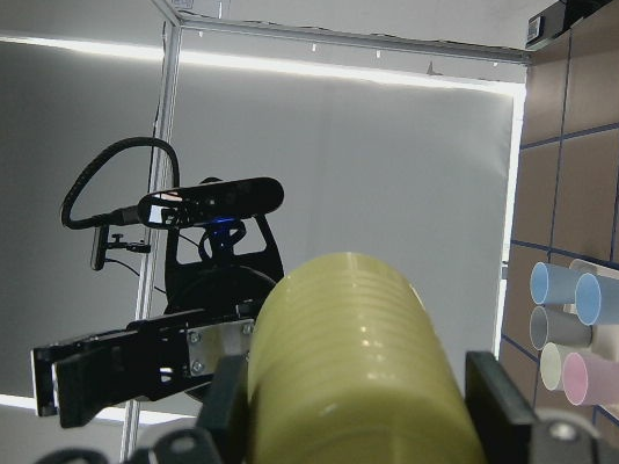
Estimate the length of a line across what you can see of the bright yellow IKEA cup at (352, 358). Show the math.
Physical size ~ 5.4 cm
Edge pixels: (250, 358), (445, 358)
Size in pixels = 445 - 250 = 195 px
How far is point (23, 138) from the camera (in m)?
2.22
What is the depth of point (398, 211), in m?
2.08
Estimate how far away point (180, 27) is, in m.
1.31
